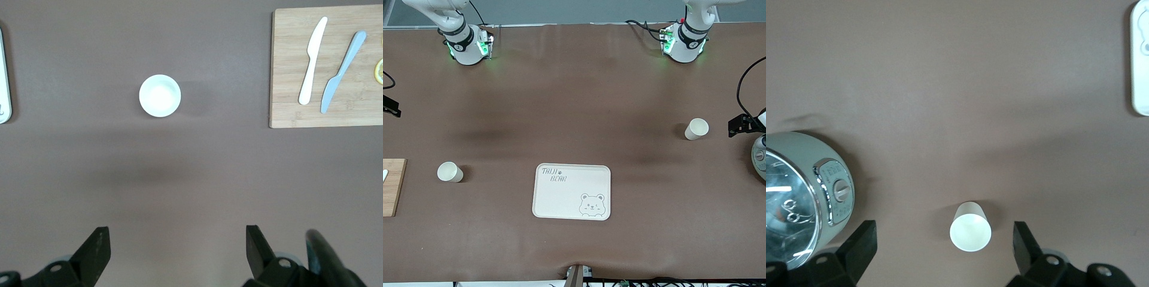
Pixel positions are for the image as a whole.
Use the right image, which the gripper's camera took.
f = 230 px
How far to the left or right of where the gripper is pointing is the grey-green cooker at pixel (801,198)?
Left by 28.2 centimeters.
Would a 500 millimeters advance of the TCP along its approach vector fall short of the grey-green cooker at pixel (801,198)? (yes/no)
No.
